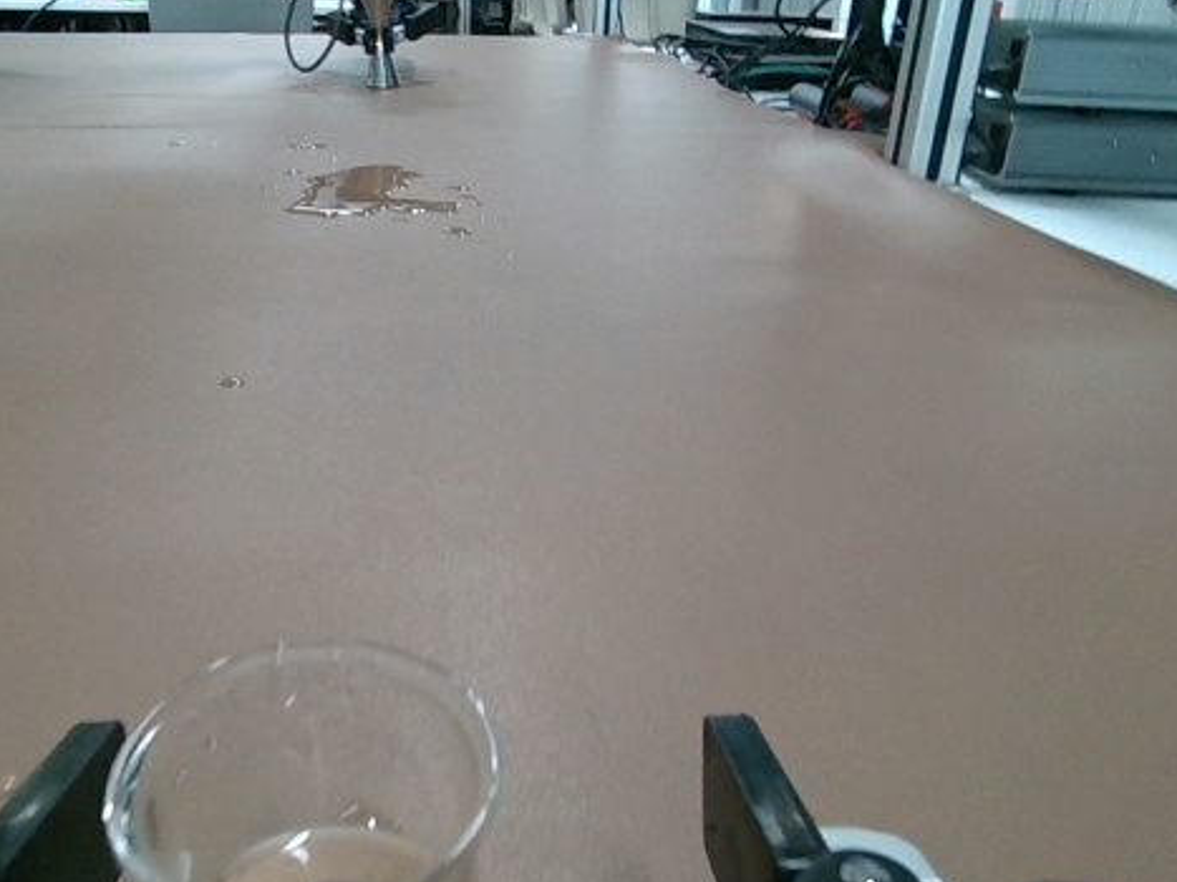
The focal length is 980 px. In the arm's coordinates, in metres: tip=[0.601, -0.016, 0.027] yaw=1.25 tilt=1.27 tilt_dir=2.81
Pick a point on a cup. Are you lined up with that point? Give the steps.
Cup: at (303, 800)
Spot straight below the gripper: (419, 849)
Offset right in the picture ≈ -0.022 m
Offset up in the picture ≈ 0.006 m
Picture right, in the arm's axes = (cos(yaw), sin(yaw)) = (cos(1.25), sin(1.25)) = (0.315, 0.949)
Picture up, in the arm's axes = (-sin(yaw), cos(yaw)) = (-0.949, 0.315)
Move = offset right × picture right + offset up × picture up = -0.022 × (0.315, 0.949) + 0.006 × (-0.949, 0.315) = (-0.013, -0.019) m
Goal = tip + move = (0.601, -0.016) + (-0.013, -0.019) = (0.588, -0.035) m
Length of the move = √((-0.013)² + (-0.019)²) = 0.023 m
Lined up (within 0.02 m)? 0.023 ≥ 0.02, so no
